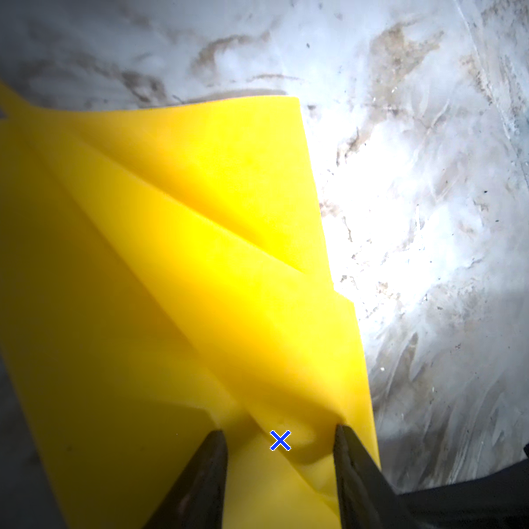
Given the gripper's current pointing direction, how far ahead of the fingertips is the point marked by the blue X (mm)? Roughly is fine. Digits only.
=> 8
